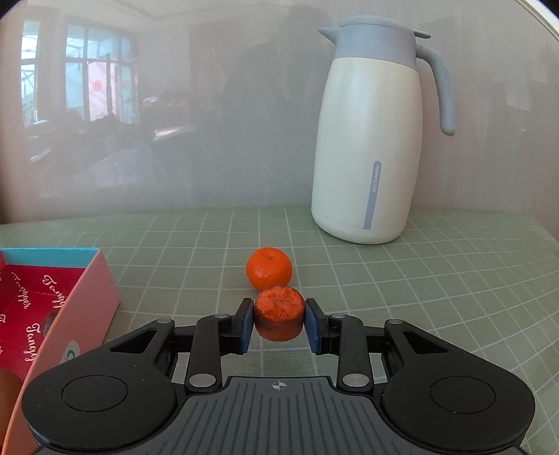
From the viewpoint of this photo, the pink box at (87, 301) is 151 mm away.
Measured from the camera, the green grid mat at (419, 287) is 234 mm away.
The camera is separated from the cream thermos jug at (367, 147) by 245 mm.
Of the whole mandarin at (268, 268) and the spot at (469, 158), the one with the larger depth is the spot at (469, 158).
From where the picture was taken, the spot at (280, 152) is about 367 mm away.
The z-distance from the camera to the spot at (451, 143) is 354 mm.
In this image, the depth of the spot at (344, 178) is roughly 269 mm.
